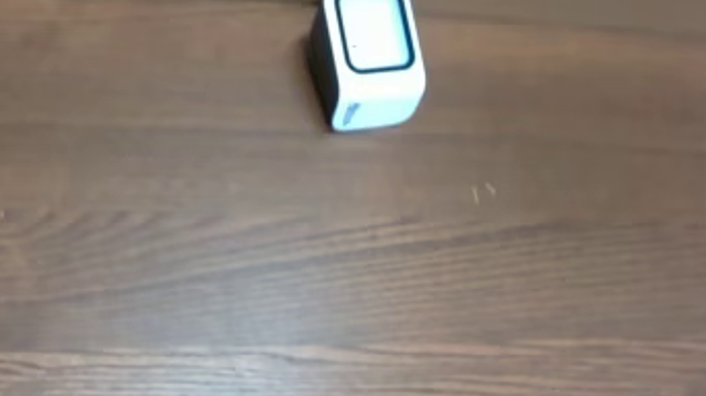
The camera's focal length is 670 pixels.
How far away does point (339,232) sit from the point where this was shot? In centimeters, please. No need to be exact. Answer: 62 centimeters
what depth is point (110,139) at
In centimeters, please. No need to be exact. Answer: 59 centimeters
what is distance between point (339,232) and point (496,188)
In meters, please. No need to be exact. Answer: 0.18 meters
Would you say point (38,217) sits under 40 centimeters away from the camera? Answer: no
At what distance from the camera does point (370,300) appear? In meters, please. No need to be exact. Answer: 0.60 meters
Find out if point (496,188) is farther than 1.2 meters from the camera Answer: no
